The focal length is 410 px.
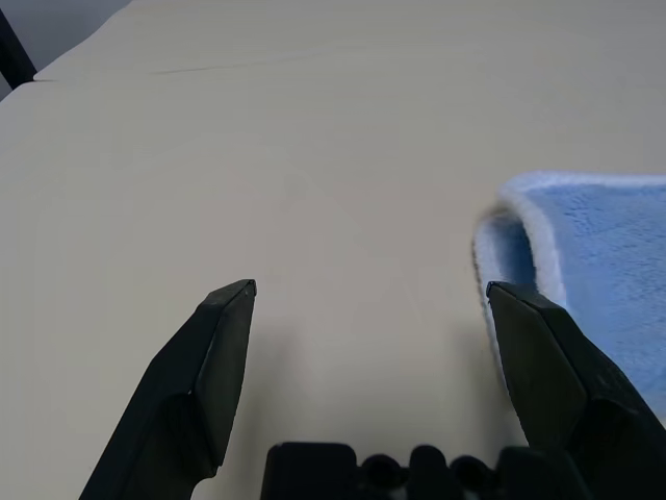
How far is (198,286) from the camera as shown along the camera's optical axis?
0.180m

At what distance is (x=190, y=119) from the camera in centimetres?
29.0

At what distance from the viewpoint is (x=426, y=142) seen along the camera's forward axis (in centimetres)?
24.6

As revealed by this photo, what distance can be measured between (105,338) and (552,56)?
358mm

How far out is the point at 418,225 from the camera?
194 millimetres

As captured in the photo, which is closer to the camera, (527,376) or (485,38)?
(527,376)

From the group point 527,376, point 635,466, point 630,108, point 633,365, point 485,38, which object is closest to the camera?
point 635,466

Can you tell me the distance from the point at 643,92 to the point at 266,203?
254 millimetres

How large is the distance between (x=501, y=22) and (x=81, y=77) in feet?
1.265

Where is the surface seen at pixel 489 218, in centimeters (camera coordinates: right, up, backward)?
(6.9, 1.6, -18.0)

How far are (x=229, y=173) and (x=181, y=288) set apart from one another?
0.088 metres

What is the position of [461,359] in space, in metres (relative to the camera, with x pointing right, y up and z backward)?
(0.045, -0.037, -0.142)

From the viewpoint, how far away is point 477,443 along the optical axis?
0.123 m

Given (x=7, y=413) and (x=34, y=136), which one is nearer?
(x=7, y=413)

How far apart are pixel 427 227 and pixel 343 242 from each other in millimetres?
40

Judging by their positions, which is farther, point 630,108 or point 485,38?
point 485,38

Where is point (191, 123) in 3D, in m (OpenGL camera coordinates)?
(-0.099, 0.091, -0.285)

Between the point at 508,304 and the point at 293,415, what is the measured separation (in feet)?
0.251

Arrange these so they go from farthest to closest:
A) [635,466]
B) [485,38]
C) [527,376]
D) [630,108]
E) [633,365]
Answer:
[485,38] → [630,108] → [633,365] → [527,376] → [635,466]

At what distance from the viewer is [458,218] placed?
0.194m

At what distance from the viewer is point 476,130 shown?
250 millimetres

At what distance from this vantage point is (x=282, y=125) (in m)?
0.275

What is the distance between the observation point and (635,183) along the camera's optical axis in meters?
0.180
